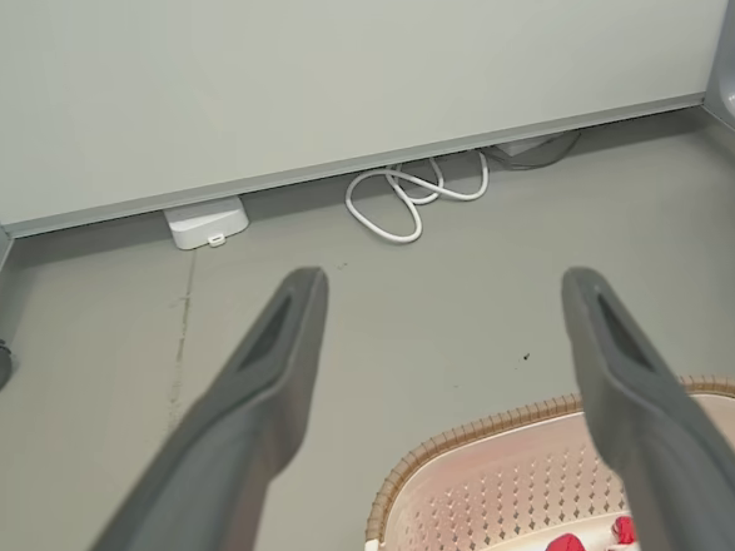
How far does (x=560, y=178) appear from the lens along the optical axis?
0.806m

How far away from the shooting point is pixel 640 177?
2.578 ft

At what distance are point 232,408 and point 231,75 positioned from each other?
25.57 inches

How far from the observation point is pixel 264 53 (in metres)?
0.661

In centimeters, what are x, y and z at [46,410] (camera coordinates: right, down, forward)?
(-31.5, 13.3, 66.1)

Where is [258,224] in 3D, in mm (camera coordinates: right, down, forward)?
(-139, -67, 826)

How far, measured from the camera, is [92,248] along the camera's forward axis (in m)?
0.834

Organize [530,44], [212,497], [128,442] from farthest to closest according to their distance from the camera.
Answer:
1. [530,44]
2. [128,442]
3. [212,497]

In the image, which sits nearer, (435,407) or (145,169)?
(435,407)

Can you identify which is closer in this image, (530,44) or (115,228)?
(530,44)

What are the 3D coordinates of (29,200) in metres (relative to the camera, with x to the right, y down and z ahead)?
(-0.380, -0.086, 0.746)

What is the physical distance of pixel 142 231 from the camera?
848 millimetres

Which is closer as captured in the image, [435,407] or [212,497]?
[212,497]

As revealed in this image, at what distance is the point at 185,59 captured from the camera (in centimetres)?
65.6

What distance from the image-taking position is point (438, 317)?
0.667 m

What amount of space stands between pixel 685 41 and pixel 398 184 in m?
0.420

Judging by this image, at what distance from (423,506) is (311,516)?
0.529ft

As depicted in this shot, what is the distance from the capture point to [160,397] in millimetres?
648

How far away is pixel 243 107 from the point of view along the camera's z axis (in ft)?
2.300

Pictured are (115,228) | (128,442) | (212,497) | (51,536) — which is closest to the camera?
(212,497)

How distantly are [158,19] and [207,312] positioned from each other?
31.3 cm

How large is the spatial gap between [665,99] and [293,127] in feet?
1.631

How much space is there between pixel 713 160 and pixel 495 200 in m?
0.319
